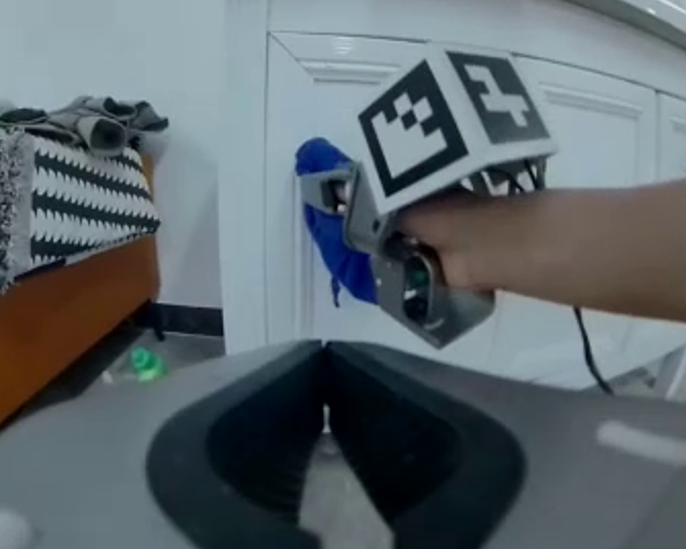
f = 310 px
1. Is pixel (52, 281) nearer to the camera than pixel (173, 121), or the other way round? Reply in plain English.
Going with pixel (52, 281).
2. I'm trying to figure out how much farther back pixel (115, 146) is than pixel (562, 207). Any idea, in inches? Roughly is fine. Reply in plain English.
Estimated 12 in.
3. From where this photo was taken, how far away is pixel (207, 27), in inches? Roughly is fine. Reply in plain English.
Estimated at 23 in.
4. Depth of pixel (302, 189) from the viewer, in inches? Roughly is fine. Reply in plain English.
Roughly 10 in.
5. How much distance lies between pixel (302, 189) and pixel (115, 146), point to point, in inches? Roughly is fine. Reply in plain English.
That's roughly 18 in.
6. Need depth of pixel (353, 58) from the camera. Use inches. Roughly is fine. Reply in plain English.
Close to 10 in.
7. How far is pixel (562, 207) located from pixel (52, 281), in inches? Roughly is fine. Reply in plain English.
They're about 25 in apart.
